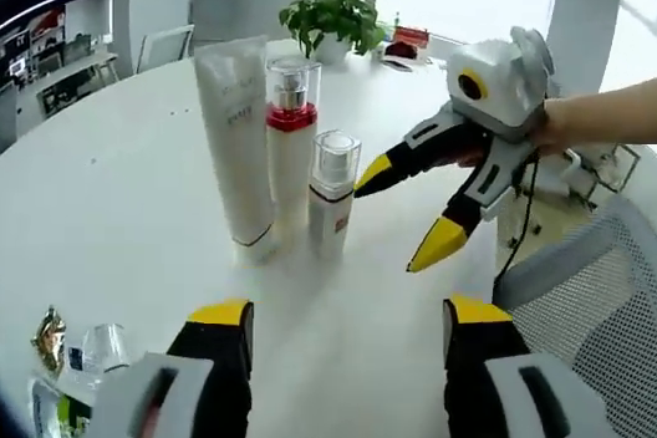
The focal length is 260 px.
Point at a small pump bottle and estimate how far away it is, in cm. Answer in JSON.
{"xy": [336, 152], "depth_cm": 17.5}
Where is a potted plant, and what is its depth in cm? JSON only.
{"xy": [331, 23], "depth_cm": 76.7}
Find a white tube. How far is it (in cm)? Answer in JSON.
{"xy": [232, 69], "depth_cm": 12.9}
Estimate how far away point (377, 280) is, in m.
0.234
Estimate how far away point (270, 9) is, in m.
2.292
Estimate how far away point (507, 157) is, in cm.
17.7
